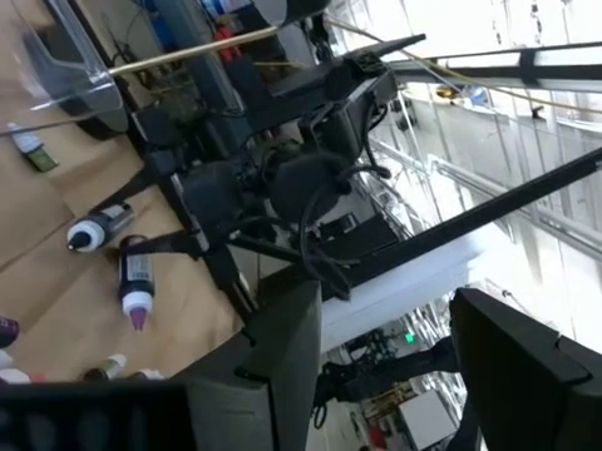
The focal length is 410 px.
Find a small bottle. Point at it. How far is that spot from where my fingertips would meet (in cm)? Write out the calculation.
Where the fingertips would meet: pixel (391, 300), depth ≈ 11.0 cm
Small bottle: pixel (100, 224), depth ≈ 40.4 cm
Ahead = object depth - fingertip depth = 40.4 - 11.0 = 29.4 cm
Right of the fingertips ≈ -26.3 cm
Down from the fingertips ≈ -2.4 cm
Total distance = sqrt(ahead^2 + right^2 + down^2) = sqrt(29.4^2 + (-26.3)^2 + (-2.4)^2) = 39.5 cm
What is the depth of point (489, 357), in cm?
8.4
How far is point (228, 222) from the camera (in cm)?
40.3
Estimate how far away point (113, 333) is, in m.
0.394
